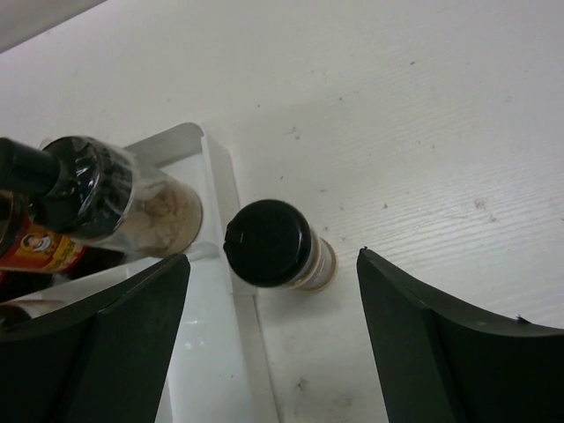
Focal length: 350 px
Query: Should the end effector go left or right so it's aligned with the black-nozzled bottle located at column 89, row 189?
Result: Left.
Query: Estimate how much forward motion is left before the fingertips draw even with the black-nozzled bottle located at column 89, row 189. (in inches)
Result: 1.9 inches.
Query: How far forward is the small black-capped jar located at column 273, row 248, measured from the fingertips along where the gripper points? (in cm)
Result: 0.6 centimeters.
